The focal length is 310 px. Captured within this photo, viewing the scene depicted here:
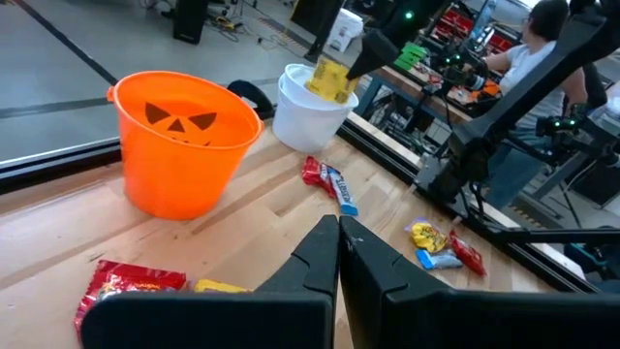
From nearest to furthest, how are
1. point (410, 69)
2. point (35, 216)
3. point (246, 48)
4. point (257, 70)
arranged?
point (35, 216) < point (410, 69) < point (257, 70) < point (246, 48)

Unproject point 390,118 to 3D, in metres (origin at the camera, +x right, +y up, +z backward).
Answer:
(0.739, 0.547, -2.939)

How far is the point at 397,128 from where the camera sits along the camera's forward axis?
2.92m

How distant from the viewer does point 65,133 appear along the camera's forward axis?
153.4 centimetres

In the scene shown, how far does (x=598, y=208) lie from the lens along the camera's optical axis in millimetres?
3899

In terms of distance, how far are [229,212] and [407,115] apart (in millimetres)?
2832

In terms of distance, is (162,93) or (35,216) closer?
(35,216)

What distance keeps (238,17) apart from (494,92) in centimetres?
377.8

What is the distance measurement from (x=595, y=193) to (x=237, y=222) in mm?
4939

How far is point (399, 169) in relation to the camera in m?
0.68

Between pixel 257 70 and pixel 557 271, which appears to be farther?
pixel 257 70

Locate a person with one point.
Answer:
(542, 39)

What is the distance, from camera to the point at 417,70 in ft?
6.10

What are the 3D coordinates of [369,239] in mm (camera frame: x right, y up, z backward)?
(15, -17, -84)

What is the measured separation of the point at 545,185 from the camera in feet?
11.75

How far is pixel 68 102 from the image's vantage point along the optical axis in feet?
5.64

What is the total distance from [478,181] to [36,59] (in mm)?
2483

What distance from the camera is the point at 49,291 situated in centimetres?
24.9
